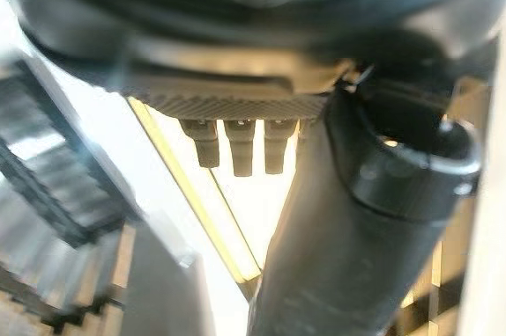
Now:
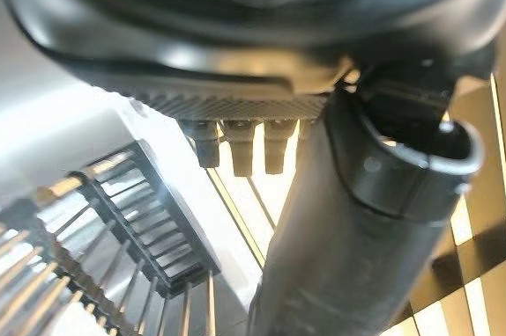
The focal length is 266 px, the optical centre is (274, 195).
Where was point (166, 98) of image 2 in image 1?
on the gripper
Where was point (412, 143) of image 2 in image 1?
on the gripper
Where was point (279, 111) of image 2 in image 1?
on the gripper
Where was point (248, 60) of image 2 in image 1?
on the gripper
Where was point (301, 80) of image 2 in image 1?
on the gripper
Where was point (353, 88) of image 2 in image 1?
on the gripper
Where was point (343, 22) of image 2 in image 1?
on the gripper
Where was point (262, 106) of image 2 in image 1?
on the gripper
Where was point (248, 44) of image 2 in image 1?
on the gripper
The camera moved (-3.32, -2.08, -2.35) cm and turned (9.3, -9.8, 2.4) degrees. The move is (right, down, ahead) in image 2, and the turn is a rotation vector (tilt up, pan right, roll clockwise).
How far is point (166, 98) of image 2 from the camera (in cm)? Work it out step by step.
Same point in image 1: it moves with the camera, so can't triangulate
Estimated depth: about 6.5 cm
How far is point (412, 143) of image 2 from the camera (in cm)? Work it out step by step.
Same point in image 1: it moves with the camera, so can't triangulate
Estimated depth: about 5.8 cm
